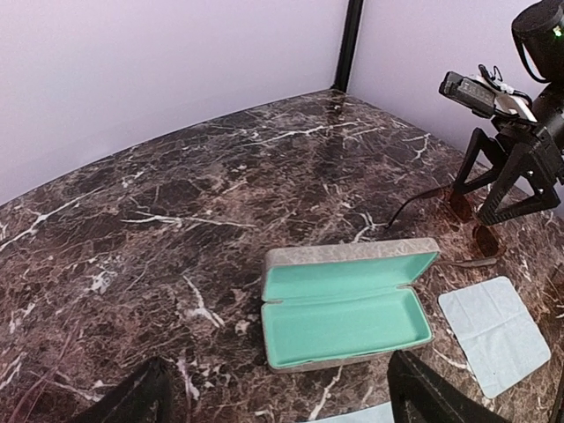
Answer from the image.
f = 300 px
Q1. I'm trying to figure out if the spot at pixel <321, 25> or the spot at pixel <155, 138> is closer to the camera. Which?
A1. the spot at pixel <155, 138>

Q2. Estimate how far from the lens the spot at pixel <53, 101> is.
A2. 35.4 cm

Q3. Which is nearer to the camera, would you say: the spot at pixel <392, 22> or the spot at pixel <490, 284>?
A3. the spot at pixel <490, 284>

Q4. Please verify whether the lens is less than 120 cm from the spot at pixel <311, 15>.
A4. yep

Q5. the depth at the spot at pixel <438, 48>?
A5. 58.2 cm

